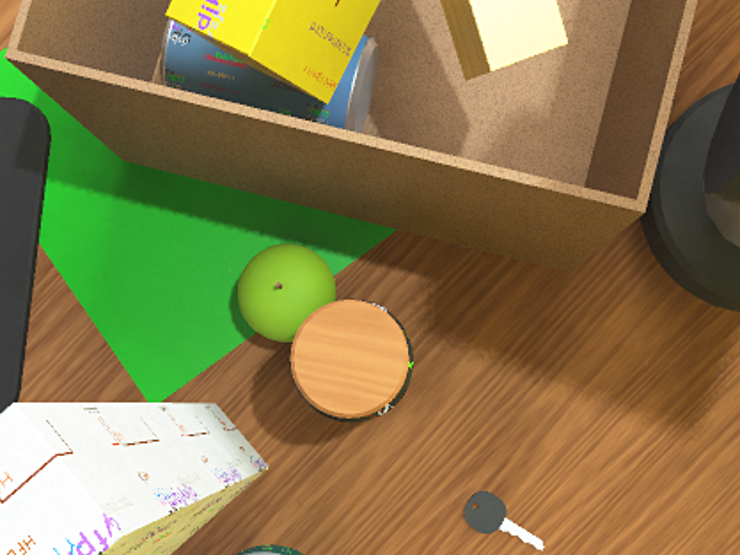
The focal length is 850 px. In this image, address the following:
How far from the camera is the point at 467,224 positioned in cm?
48.6

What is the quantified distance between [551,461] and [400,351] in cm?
16.9

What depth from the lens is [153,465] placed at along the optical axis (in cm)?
33.0

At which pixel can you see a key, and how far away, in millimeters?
(494,518), 521 millimeters

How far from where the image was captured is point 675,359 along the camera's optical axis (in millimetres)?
534

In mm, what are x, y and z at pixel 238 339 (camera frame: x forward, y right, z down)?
(546, -85, 40)

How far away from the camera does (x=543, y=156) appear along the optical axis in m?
0.552

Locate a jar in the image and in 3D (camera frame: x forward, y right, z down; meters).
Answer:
[352,360], at (0.413, -0.009, 0.041)

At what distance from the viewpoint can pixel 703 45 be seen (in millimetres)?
563

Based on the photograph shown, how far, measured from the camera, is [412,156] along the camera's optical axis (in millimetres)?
384

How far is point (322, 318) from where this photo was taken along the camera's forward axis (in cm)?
41.7

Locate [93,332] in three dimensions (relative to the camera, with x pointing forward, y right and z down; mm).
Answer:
(550, -181, 36)

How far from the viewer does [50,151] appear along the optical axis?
1.868 feet
